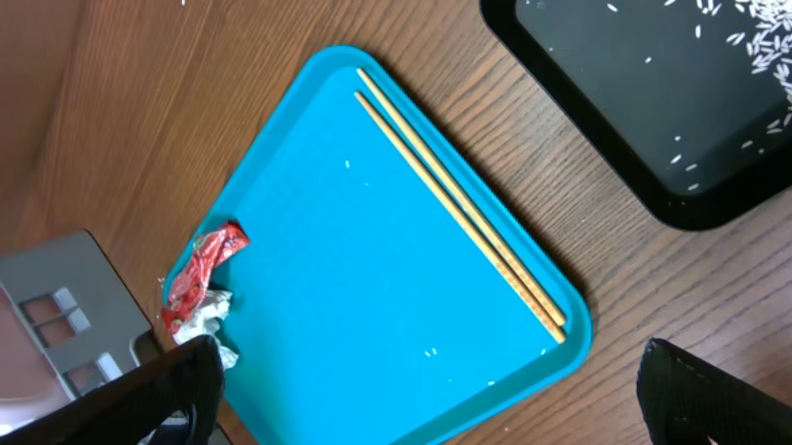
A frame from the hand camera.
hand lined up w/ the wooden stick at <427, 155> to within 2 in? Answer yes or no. Yes.
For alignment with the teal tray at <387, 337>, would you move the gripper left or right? Left.
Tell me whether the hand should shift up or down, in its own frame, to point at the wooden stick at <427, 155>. Down.
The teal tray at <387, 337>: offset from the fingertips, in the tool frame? Left by 38 mm, down by 204 mm, forward by 234 mm.
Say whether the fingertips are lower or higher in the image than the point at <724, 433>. Higher.
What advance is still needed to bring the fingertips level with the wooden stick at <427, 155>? 239 mm.
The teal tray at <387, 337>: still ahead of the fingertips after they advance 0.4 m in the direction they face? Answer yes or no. No.
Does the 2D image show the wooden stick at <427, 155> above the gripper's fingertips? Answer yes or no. Yes.
